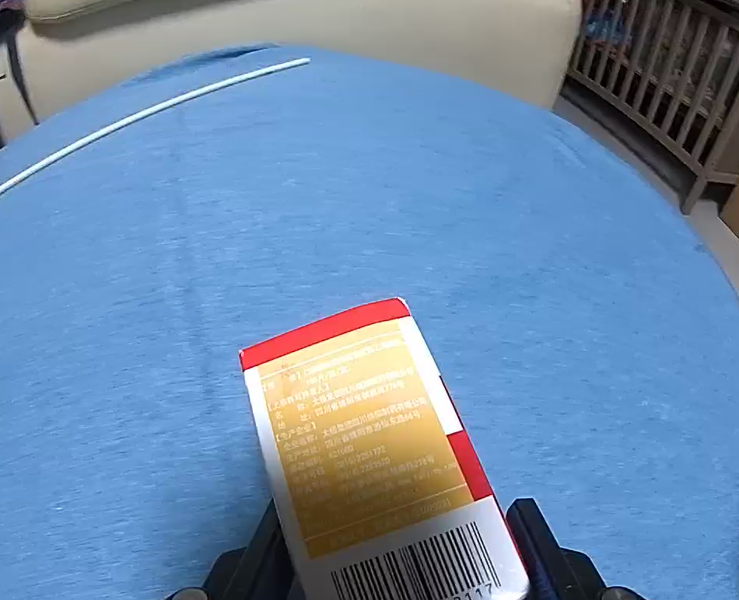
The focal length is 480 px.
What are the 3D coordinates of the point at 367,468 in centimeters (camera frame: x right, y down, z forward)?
(-0.1, 3.4, 9.2)

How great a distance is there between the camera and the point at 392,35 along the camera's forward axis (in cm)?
65.5

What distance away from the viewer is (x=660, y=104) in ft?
5.288

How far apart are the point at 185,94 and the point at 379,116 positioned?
0.796 ft

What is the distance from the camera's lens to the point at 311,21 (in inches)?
24.13

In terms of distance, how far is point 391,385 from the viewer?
4.03 inches

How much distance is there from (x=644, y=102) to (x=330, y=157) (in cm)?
194.9

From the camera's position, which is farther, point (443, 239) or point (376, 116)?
point (376, 116)

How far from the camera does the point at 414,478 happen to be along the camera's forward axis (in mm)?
90

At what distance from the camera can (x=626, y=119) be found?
202.3cm

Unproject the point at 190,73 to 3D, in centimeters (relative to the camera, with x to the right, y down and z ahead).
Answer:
(-24.4, -31.9, 57.3)

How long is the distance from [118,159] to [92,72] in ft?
0.951

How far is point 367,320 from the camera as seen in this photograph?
114mm

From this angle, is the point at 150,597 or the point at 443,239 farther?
the point at 443,239

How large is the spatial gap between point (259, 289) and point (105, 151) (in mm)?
296

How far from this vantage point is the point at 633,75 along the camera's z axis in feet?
5.626

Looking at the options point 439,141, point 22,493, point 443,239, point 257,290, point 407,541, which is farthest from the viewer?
point 439,141

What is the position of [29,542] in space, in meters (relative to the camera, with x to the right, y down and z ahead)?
(-0.175, 0.110, 0.172)

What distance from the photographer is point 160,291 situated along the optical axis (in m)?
0.290

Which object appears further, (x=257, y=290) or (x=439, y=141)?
(x=439, y=141)

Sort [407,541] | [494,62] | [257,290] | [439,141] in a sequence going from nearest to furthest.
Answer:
[407,541], [257,290], [439,141], [494,62]

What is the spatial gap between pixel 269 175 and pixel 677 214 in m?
0.386

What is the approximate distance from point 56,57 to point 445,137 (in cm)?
56.5
